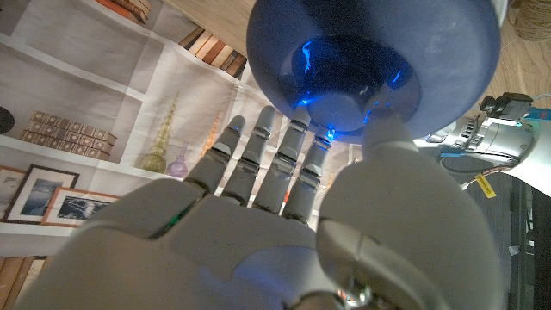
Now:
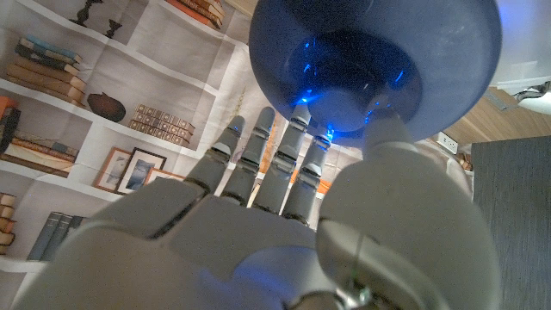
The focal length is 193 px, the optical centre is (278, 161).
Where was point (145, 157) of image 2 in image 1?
[47, 175]
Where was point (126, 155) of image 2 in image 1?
[18, 174]
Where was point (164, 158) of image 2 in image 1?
[75, 175]
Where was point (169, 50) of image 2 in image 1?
[76, 45]
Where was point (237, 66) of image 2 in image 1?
[168, 68]
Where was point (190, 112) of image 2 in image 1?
[109, 120]
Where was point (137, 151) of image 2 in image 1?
[35, 168]
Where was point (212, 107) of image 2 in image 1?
[138, 113]
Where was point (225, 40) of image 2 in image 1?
[152, 37]
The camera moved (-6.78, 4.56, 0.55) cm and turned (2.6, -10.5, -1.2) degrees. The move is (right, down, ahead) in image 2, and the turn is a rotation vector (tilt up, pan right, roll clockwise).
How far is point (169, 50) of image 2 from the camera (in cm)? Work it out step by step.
In image 1: (76, 45)
Lens distortion: small, but non-square pixels can throw off triangulation
Estimated depth ≈ 49.3 cm
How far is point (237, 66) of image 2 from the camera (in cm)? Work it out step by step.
In image 1: (168, 68)
Lens distortion: small, but non-square pixels can throw off triangulation
Estimated depth ≈ 55.0 cm
